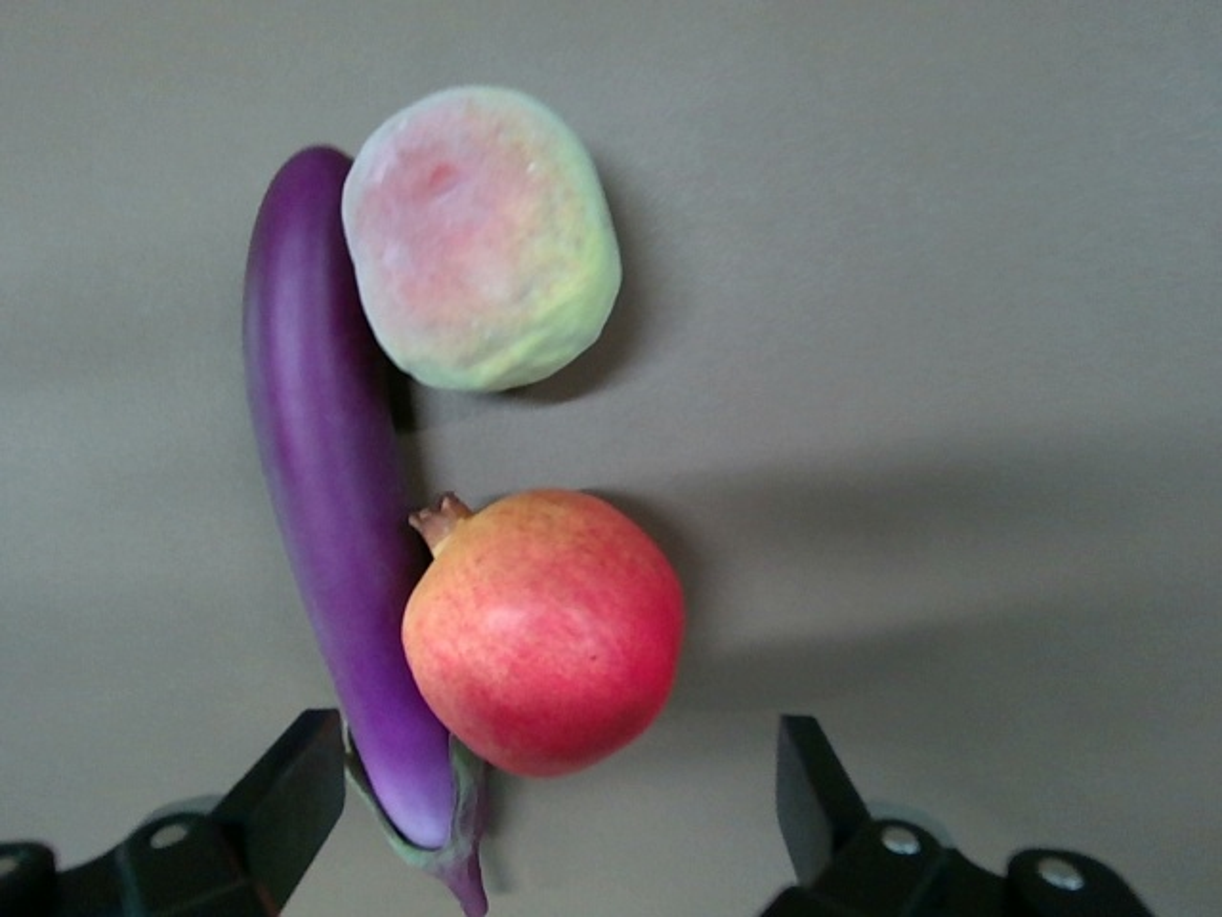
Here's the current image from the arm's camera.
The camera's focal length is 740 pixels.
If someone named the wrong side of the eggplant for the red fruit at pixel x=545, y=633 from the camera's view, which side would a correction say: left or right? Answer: right
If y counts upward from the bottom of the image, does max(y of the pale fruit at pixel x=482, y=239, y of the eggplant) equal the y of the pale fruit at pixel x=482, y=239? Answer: yes
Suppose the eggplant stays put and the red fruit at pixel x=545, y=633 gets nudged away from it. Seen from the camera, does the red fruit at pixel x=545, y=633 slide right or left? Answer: right
